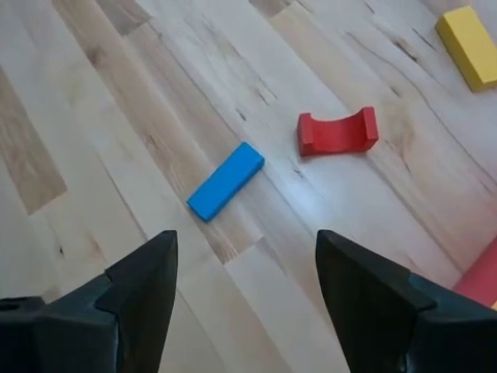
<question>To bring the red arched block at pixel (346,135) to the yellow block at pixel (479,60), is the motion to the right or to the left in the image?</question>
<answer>right</answer>
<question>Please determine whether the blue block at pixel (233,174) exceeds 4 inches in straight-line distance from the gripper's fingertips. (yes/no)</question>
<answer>yes</answer>
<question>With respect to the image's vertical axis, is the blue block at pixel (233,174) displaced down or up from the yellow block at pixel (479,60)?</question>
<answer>down</answer>
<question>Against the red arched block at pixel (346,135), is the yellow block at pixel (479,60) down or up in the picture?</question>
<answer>up</answer>
